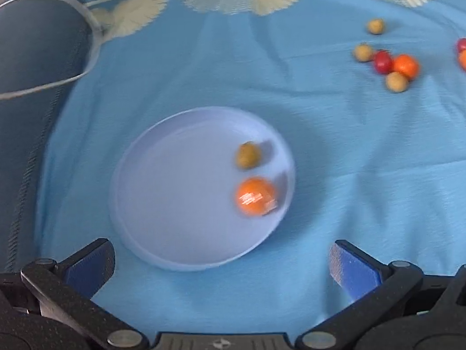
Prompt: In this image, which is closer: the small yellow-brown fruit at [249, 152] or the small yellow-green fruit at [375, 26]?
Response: The closer one is the small yellow-brown fruit.

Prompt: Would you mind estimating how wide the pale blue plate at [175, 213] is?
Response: I'd estimate 200 millimetres.

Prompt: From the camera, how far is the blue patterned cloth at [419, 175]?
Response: I'd say 321 millimetres.

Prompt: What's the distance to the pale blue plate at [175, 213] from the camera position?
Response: It's 348 millimetres away.

